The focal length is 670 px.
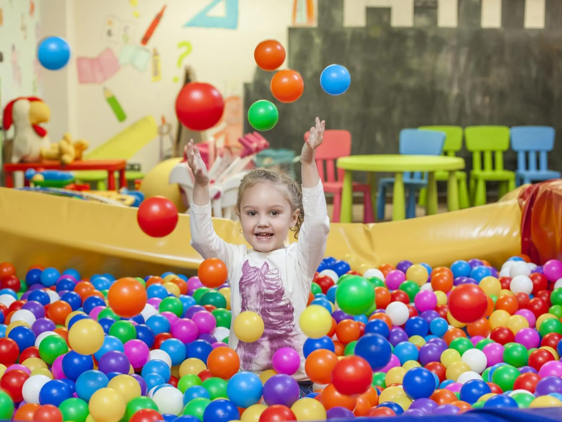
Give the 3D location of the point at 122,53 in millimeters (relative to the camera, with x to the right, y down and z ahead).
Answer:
(-1221, -1208, 5152)

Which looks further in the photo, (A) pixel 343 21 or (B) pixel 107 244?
(A) pixel 343 21

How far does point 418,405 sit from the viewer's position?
51.4 inches

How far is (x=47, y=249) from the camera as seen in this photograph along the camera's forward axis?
7.85 feet

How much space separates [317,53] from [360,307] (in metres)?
4.22

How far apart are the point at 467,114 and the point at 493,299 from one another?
139 inches

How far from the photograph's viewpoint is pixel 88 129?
524 centimetres

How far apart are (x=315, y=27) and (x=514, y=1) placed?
1.57 m

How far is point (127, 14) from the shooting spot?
16.9 ft

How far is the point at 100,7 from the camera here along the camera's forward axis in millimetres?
5128

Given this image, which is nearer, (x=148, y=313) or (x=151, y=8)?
(x=148, y=313)

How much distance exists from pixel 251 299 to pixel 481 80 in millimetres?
4337

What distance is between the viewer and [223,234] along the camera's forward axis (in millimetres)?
2449

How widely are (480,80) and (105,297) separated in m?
4.04

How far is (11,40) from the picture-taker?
4.23 m

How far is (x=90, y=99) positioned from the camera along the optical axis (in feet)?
17.1

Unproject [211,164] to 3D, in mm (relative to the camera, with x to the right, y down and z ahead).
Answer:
(-399, -263, 3830)

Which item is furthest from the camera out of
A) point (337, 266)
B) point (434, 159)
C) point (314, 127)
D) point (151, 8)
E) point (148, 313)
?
point (151, 8)

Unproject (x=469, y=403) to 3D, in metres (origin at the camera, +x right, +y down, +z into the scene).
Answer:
(0.38, 0.39, 1.35)

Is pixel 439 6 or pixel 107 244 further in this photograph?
pixel 439 6

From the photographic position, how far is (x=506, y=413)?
969mm

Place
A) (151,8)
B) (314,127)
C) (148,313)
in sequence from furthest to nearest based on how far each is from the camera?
(151,8) → (148,313) → (314,127)

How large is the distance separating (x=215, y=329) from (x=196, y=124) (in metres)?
0.64
